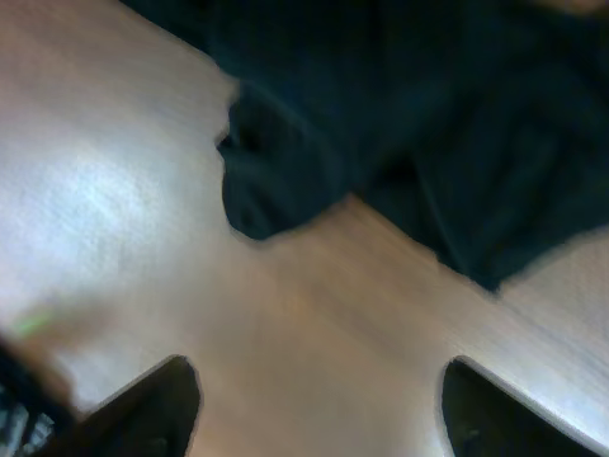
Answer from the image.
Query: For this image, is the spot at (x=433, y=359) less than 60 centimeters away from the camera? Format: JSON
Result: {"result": true}
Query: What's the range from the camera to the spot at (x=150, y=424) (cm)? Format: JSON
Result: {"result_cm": 7.3}
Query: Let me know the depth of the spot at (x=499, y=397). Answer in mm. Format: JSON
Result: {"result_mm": 70}
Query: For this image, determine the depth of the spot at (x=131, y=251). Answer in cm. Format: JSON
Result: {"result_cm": 34.2}
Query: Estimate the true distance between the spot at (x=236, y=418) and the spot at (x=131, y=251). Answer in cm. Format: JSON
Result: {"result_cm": 16.0}
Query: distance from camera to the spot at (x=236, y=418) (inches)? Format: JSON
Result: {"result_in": 13.1}
